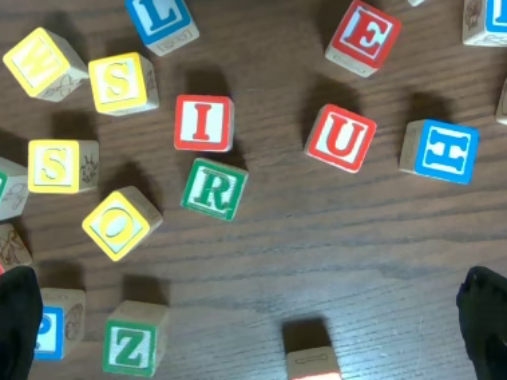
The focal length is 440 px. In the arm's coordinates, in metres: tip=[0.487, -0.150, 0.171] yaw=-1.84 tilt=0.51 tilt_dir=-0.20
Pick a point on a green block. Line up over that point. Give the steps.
Green block: at (217, 179)
Where the gripper would land: (255, 209)
Offset right in the image ≈ -0.021 m
Offset up in the image ≈ 0.018 m
Image right, in the arm's axes = (cos(yaw), sin(yaw)) = (cos(-1.84), sin(-1.84)) = (-0.266, -0.964)
Image up, in the arm's axes = (-sin(yaw), cos(yaw)) = (0.964, -0.266)
Move = offset right × image right + offset up × image up = -0.021 × (-0.266, -0.964) + 0.018 × (0.964, -0.266) = (0.023, 0.015) m
New position = tip + move = (0.487, -0.150) + (0.023, 0.015) = (0.510, -0.135) m
Length of the move = √(0.023² + 0.015²) = 0.027 m
Lined up before moving (within 0.02 m)? 0.027 ≥ 0.02, so no
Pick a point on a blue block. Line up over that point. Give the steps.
Blue block: at (448, 143)
Where the gripper would land: (255, 209)
Offset right in the image ≈ 0.105 m
Offset up in the image ≈ 0.039 m
Image right, in the arm's axes = (cos(yaw), sin(yaw)) = (cos(-1.84), sin(-1.84)) = (-0.266, -0.964)
Image up, in the arm's axes = (-sin(yaw), cos(yaw)) = (0.964, -0.266)
Move = offset right × image right + offset up × image up = 0.105 × (-0.266, -0.964) + 0.039 × (0.964, -0.266) = (0.010, -0.112) m
New position = tip + move = (0.487, -0.150) + (0.010, -0.112) = (0.497, -0.262) m
Length of the move = √(0.010² + (-0.112)²) = 0.112 m
Lined up before moving (within 0.02 m)? 0.112 ≥ 0.02, so no
